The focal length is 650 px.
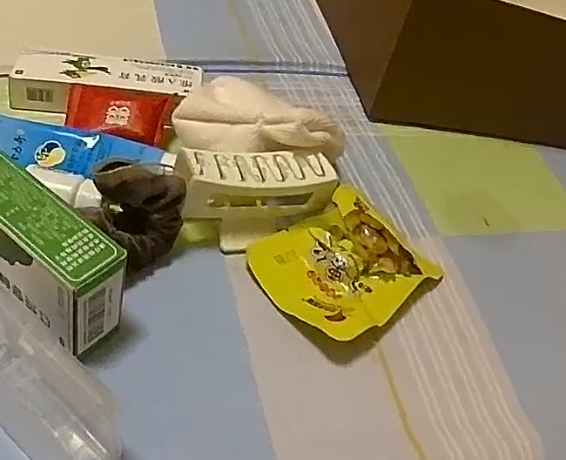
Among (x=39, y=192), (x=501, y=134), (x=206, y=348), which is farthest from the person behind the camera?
(x=501, y=134)

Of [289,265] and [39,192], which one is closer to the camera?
[39,192]

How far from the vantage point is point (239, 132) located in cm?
35.3

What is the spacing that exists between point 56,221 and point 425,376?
0.655 ft

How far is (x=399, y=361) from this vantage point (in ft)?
1.09

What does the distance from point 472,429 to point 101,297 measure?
197 millimetres

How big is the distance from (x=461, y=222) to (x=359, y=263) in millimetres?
110

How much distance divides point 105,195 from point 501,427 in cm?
23.5

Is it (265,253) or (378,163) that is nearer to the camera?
(265,253)

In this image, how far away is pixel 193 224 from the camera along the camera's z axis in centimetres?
36.2

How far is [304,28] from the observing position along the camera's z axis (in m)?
0.55

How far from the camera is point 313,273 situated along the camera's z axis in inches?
13.67

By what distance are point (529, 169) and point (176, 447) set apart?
36.1 centimetres

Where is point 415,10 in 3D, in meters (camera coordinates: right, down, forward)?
(0.091, -0.145, 0.408)

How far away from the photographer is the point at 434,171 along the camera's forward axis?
0.45 metres

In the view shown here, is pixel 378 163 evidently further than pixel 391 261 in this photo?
Yes

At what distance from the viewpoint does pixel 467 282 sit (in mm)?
386

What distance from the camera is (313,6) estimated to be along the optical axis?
580 mm

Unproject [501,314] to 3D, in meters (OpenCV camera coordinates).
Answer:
(0.133, 0.047, 0.375)

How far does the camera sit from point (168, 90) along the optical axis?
406 mm

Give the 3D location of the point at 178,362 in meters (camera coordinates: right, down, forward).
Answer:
(-0.049, 0.062, 0.299)

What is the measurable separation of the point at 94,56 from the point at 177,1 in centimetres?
14.6

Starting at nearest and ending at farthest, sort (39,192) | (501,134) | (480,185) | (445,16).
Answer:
(39,192) → (445,16) → (480,185) → (501,134)
